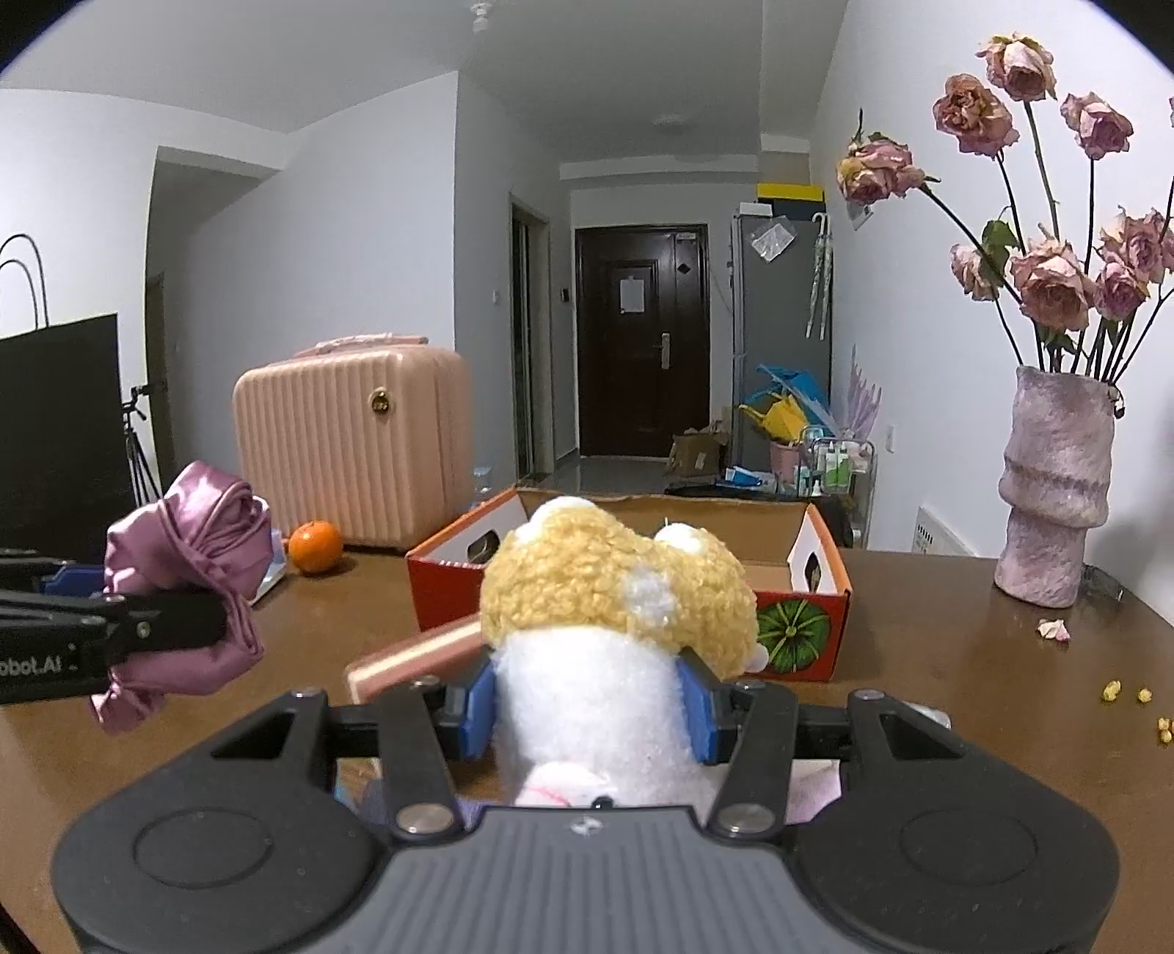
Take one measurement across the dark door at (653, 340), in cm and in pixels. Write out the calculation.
Actual size ~ 116.3 cm
Opposite edges: (578, 342), (709, 340)
Size in the image = sqrt((709 - 578)**2 + (342 - 340)**2) = 131 px
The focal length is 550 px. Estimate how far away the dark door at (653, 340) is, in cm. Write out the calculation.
Depth = focal length * actual size / size in the image = 550 * 116.3 / 131 = 488.3 cm
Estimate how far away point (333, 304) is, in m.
2.778
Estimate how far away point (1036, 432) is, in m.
0.394
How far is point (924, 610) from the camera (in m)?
0.442
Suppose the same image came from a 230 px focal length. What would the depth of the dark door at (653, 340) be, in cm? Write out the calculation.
Depth = focal length * actual size / size in the image = 230 * 116.3 / 131 = 204.2 cm
